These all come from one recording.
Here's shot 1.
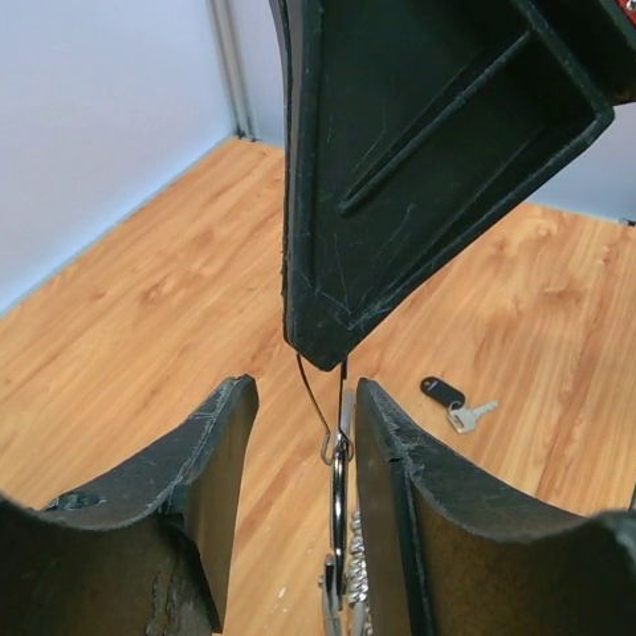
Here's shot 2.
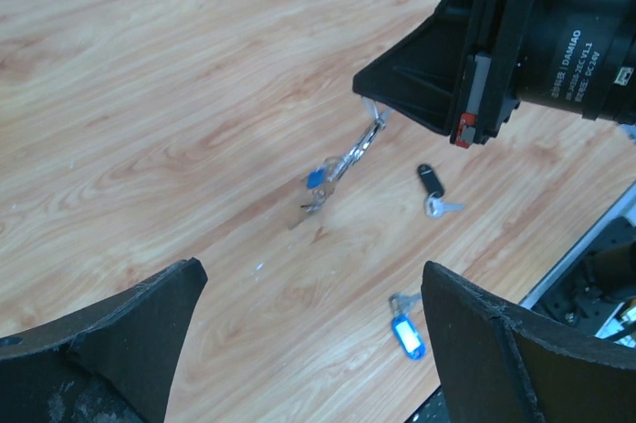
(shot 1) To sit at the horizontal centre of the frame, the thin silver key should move left.
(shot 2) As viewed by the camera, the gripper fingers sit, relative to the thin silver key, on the left.
